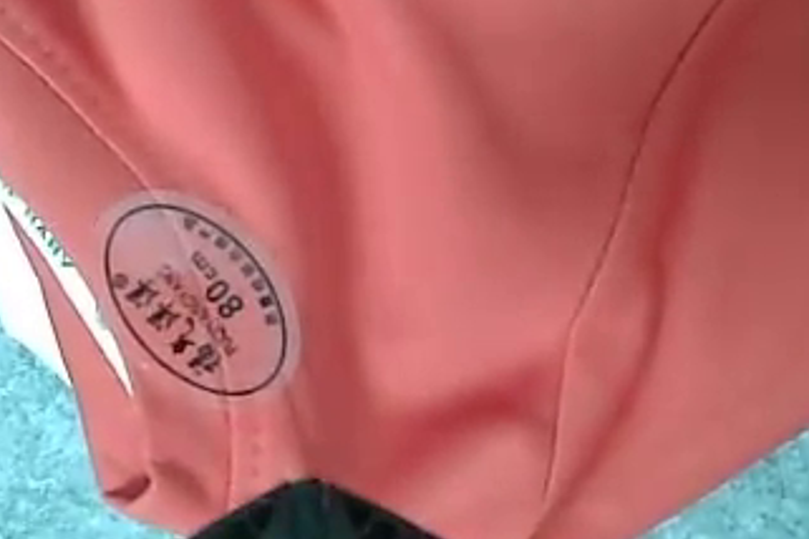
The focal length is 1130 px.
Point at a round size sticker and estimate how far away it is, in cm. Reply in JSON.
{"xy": [197, 293], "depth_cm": 17.3}
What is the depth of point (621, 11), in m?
0.183
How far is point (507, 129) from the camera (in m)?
0.186
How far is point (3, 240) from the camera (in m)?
0.213
